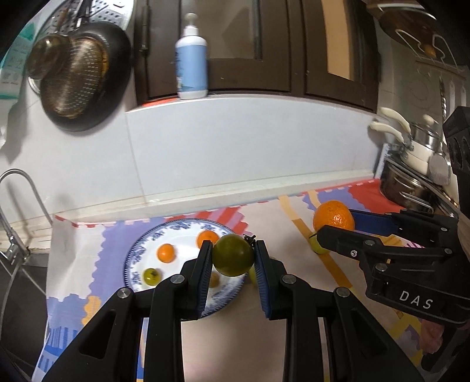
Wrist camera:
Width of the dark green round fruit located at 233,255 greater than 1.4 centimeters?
yes
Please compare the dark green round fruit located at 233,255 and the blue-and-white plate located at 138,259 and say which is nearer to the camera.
the dark green round fruit
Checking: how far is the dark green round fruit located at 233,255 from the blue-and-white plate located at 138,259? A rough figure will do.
26 centimeters
